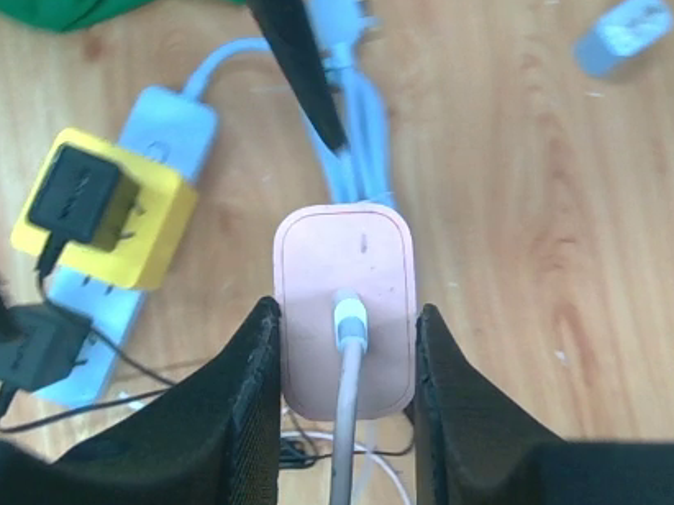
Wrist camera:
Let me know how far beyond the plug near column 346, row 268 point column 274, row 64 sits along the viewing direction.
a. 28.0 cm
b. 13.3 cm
a
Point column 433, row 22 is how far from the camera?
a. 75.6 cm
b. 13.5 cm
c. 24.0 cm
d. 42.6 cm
d
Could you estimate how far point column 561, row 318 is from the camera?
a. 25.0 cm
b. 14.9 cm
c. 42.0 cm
c
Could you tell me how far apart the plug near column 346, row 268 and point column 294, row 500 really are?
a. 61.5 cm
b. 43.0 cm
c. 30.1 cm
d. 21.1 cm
c
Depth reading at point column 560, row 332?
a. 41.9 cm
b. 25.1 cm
a
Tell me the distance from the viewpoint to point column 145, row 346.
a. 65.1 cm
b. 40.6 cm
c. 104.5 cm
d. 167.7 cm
b
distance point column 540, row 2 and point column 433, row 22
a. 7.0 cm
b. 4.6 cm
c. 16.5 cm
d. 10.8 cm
a
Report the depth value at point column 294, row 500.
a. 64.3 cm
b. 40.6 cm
b
